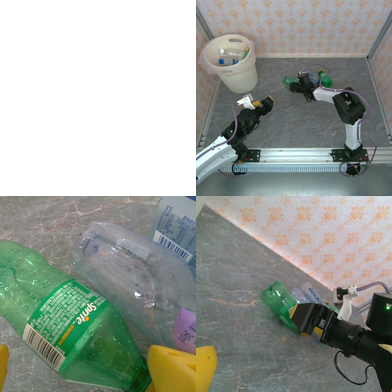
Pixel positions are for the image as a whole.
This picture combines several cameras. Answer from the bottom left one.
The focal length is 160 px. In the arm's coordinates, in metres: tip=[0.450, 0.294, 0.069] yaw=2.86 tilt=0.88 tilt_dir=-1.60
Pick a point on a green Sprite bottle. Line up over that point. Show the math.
Green Sprite bottle: at (68, 318)
Going straight down, the gripper lands at: (78, 352)
Error right in the image ≈ -0.002 m
Error up in the image ≈ 0.017 m
Image right, in the arm's axes = (cos(yaw), sin(yaw)) = (cos(2.86), sin(2.86)) = (-0.961, 0.278)
Image up, in the arm's axes = (-sin(yaw), cos(yaw)) = (-0.278, -0.961)
Move = error right × image right + error up × image up = -0.002 × (-0.961, 0.278) + 0.017 × (-0.278, -0.961) = (-0.003, -0.017) m
Target = tip + move = (0.450, 0.294) + (-0.003, -0.017) = (0.447, 0.277) m
Length of the move = √((-0.003)² + (-0.017)²) = 0.017 m
Already lined up (within 0.02 m)? 0.017 < 0.02, so yes
